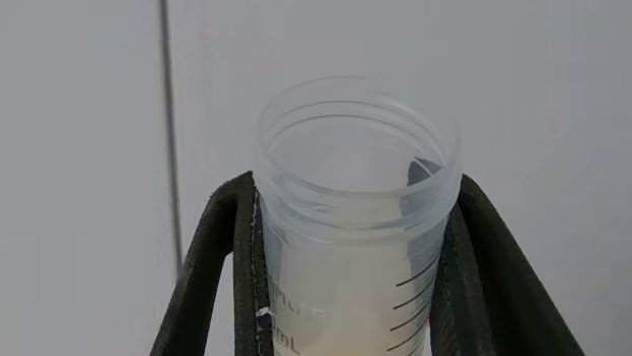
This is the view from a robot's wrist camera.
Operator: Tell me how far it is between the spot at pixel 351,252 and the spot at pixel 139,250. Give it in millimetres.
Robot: Going straight from the spot at pixel 351,252 to the spot at pixel 139,250 covers 296 mm.
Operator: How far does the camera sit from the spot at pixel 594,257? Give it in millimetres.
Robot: Seen from the camera, the spot at pixel 594,257 lies at a depth of 364 mm.
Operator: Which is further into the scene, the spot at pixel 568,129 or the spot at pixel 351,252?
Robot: Between the spot at pixel 568,129 and the spot at pixel 351,252, the greater distance from the camera belongs to the spot at pixel 568,129.
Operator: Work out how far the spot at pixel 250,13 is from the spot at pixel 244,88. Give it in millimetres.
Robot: The straight-line distance between the spot at pixel 250,13 and the spot at pixel 244,88 is 37 mm.
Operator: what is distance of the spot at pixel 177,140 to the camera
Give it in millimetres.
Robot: Along the camera's viewing axis, the spot at pixel 177,140 is 348 mm out.
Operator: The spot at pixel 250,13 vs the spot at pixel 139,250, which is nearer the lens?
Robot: For the spot at pixel 250,13 versus the spot at pixel 139,250, closer to the camera is the spot at pixel 250,13.
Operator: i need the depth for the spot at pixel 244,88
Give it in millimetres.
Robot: The distance from the camera to the spot at pixel 244,88 is 335 mm.
